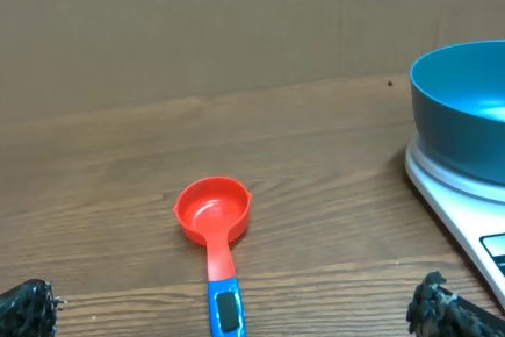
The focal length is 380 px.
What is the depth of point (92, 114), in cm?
58.9
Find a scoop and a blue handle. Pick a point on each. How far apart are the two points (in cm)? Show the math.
Scoop: pixel (211, 207), depth ≈ 34.0 cm
Blue handle: pixel (225, 293), depth ≈ 25.8 cm
Gap in the image plane ≈ 5.3 cm
Depth gap = 34.0 - 25.8 = 8.2 cm
Total distance = √(gap in the image plane² + depth gap²) = √(5.3² + 8.2²) = 9.8 cm
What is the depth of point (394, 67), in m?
0.586
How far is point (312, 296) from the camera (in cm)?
26.8
